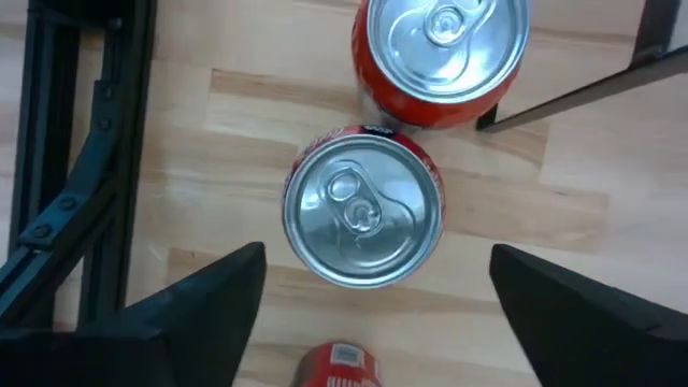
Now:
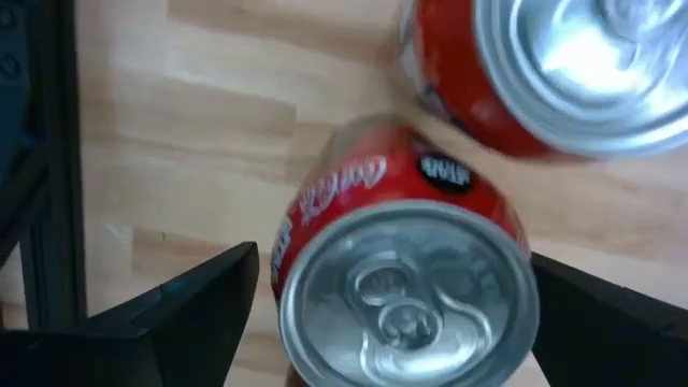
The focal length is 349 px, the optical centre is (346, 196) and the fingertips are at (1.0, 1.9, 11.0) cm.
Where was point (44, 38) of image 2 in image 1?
[128, 103]
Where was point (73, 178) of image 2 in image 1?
[129, 207]
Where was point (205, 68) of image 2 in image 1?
[232, 122]
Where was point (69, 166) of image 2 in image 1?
[128, 196]
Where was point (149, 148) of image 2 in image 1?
[187, 183]
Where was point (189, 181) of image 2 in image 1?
[215, 206]
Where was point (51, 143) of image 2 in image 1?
[120, 176]
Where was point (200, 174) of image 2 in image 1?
[224, 201]
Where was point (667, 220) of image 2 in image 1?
[599, 218]
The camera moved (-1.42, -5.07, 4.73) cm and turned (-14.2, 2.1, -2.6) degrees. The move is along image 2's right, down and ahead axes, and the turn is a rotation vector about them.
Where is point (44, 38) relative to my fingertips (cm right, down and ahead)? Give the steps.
Match in image 1: (128, 103)
Lens distortion: small
Without the rotation = (128, 103) rotated by (14.2, -2.1, 2.6) degrees = (91, -14)
Shift in y = -14 - 38 = -52 px
Pixels from centre = -14 - 196 = -210 px
Depth = (focal length * move down - pixels from centre * move ahead) / shift = (349 * (-5.07) - (-210) * 4.73) / (-52) = (-1769.43 - (-993.3)) / (-52) = -776.13 / (-52) = 14.9 cm
Right of the camera ~ -13.1 cm
Down from the camera ~ -6.9 cm
Offset = (right, down, depth) - fingertips = (-13.1, -6.9, 14.9) - (1.0, 1.9, 11.0) = (-14.1, -8.8, 3.9) cm
Between the fingers? no
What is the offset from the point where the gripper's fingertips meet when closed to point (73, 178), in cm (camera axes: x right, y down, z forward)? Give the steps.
Match in image 1: (129, 207)
Lens distortion: small
Without the rotation = (129, 207) rotated by (14.2, -2.1, 2.6) degrees = (106, 108)
Shift in y = 108 - 178 = -70 px
Pixels from centre = 108 - 196 = -88 px
Depth = (focal length * move down - pixels from centre * move ahead) / shift = (349 * (-5.07) - (-88) * 4.73) / (-70) = (-1769.43 - (-416.24)) / (-70) = -1353.19 / (-70) = 19.3 cm
Right of the camera ~ -15.3 cm
Down from the camera ~ -1.0 cm
Offset = (right, down, depth) - fingertips = (-15.3, -1.0, 19.3) - (1.0, 1.9, 11.0) = (-16.3, -2.9, 8.3) cm
Between the fingers? no
